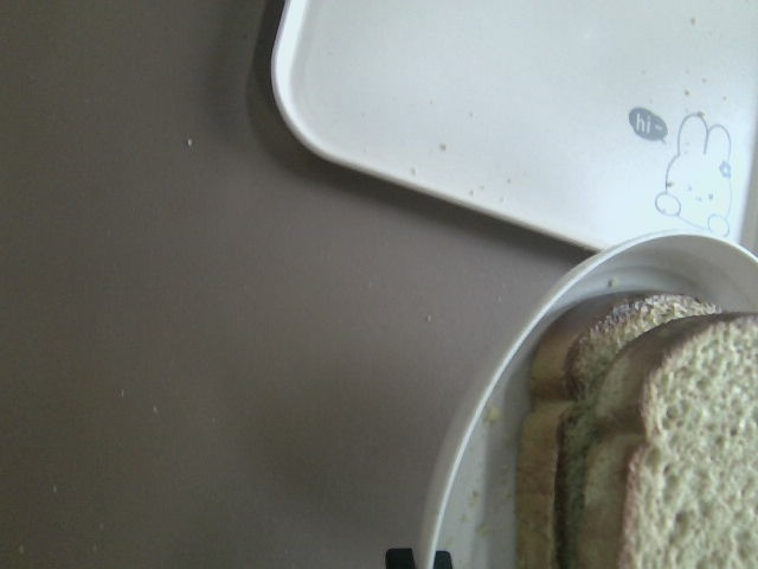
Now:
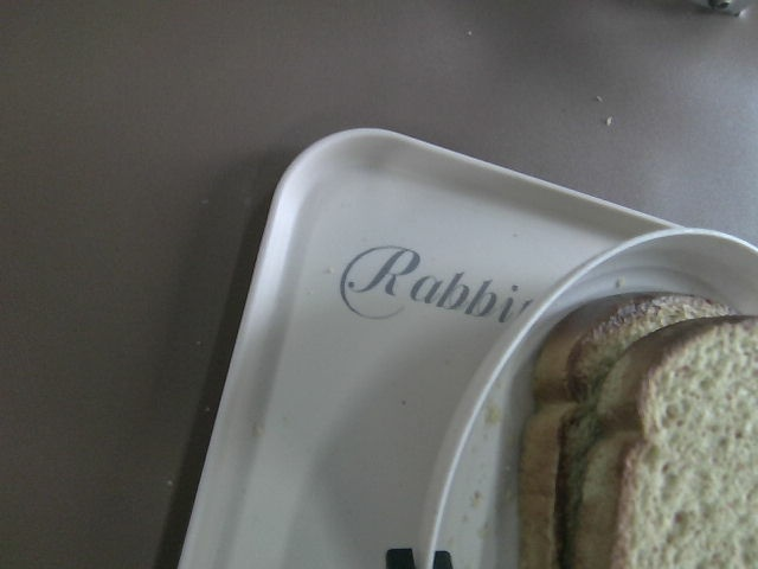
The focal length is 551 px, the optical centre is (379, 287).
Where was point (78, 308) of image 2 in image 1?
out of view
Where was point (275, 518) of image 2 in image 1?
out of view
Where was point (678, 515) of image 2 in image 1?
moved
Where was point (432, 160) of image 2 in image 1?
out of view
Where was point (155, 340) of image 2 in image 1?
out of view
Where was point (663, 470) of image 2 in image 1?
moved
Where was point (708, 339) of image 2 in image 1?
moved
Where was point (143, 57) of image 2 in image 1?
out of view
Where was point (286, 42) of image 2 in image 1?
out of view
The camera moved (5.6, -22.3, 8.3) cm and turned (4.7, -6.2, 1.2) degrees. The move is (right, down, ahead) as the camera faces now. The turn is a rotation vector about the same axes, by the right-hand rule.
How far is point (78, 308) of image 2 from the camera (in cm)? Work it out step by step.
Match in image 1: out of view, so can't triangulate
Depth by eye ~ 16.4 cm
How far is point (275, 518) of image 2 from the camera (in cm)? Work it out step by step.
Match in image 1: out of view, so can't triangulate
Depth by eye ~ 17.3 cm
